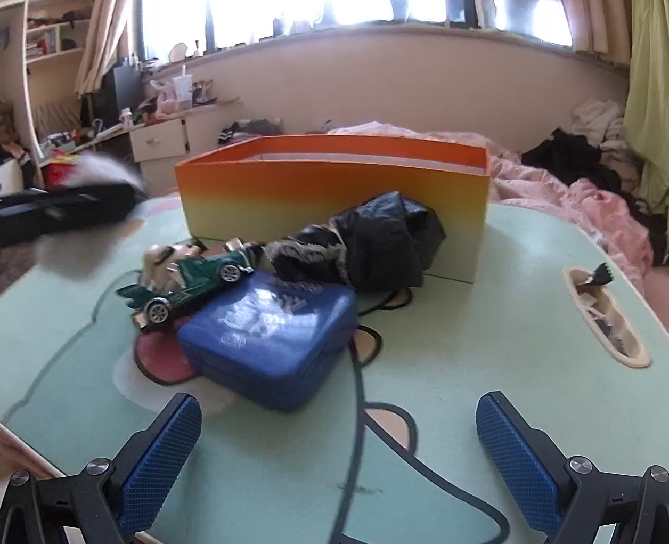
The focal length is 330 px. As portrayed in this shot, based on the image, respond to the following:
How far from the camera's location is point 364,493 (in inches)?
3.27

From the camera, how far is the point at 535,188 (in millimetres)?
518

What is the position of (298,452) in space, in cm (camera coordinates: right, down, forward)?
(-1.2, 5.8, 9.7)

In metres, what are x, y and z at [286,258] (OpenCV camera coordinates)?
(-0.021, -0.006, 0.146)

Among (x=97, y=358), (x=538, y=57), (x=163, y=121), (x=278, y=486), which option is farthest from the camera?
(x=163, y=121)

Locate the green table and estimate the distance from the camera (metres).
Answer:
(499,338), 0.141 metres

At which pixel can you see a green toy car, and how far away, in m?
(190, 285), 0.152 m

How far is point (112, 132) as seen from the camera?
47.84 inches

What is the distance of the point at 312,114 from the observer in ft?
4.109

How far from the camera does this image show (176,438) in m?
0.083

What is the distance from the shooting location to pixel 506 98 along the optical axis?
97.3 centimetres

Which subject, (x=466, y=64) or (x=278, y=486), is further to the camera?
(x=466, y=64)

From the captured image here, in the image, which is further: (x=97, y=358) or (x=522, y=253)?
(x=522, y=253)

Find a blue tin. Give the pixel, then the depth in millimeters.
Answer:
(275, 333), 118 millimeters

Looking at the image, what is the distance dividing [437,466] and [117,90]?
5.979 feet

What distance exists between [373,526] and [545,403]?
0.272ft

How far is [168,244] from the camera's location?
0.875ft

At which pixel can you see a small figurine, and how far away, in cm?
(161, 261), 16.9 cm

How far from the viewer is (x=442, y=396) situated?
0.376 ft

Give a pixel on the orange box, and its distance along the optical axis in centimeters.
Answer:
[334, 189], 18.6 centimeters

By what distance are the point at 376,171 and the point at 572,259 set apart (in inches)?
6.71
